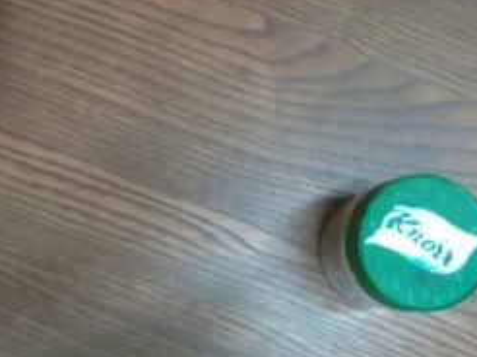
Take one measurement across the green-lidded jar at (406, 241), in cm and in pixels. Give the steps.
Actual span ≈ 6.2 cm
Opposite edges: (406, 177), (406, 309)
Span in the image = 309 - 177 = 132 px
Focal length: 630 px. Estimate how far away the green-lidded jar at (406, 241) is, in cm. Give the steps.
Distance = focal length × actual span / span in the image = 630 × 6.2 / 132 = 29.6 cm
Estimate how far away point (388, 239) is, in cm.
29.3
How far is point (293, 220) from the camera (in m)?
0.38
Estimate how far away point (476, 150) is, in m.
0.39
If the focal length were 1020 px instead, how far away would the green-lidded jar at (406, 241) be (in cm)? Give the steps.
Distance = focal length × actual span / span in the image = 1020 × 6.2 / 132 = 47.9 cm
